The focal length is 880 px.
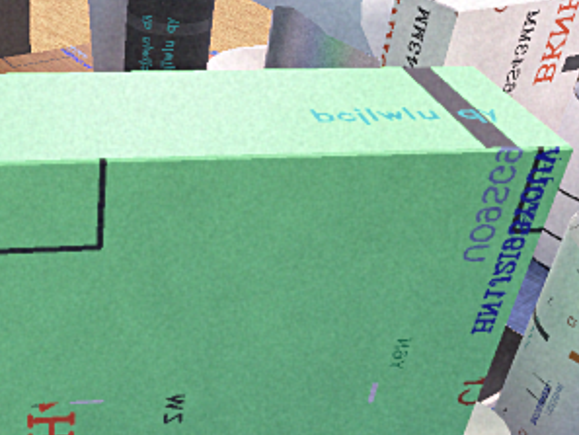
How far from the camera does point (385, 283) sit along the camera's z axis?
0.270m

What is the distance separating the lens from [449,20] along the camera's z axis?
1.399ft

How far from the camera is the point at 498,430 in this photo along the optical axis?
1.220 feet

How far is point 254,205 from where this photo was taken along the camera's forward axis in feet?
0.790

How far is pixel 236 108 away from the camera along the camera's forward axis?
10.11 inches

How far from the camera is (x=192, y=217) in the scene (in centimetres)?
23.7

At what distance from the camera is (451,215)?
0.263m

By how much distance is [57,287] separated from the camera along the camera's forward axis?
0.235 metres
